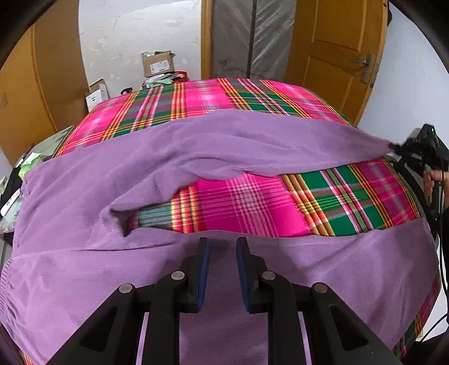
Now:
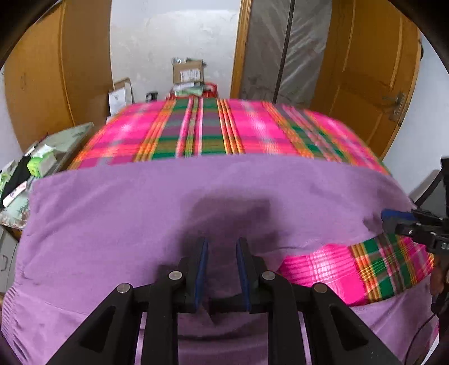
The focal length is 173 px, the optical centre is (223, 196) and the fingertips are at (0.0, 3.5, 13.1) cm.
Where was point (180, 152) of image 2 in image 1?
[135, 128]
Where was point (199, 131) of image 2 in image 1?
[152, 110]
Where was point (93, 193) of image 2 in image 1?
[68, 169]
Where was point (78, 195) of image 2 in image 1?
[57, 173]
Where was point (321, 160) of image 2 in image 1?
[259, 113]
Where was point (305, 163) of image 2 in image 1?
[233, 114]
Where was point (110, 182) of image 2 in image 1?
[80, 159]
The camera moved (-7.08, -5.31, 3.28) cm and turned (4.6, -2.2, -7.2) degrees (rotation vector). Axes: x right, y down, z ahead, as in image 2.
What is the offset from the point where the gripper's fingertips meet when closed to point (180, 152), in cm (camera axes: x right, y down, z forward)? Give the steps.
Match in image 1: (135, 128)
Lens distortion: too large to triangulate
Depth by eye ≈ 25.3 cm
Right of the camera ≈ -6.5 cm
Down from the camera ≈ -6.8 cm
From the fingertips = (right, down, depth) − fingertips = (-6.5, -6.8, 25.3) − (0.0, 3.5, 13.1) = (-6.5, -10.3, 12.2) cm
Between the fingers? no
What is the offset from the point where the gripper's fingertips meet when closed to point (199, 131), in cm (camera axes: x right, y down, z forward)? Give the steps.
Match in image 1: (152, 110)
Lens distortion: too large to triangulate
Depth by eye ≈ 30.1 cm
Right of the camera ≈ -4.5 cm
Down from the camera ≈ -12.1 cm
From the fingertips = (right, down, depth) − fingertips = (-4.5, -12.1, 30.1) − (0.0, 3.5, 13.1) = (-4.5, -15.6, 17.0) cm
Between the fingers? no
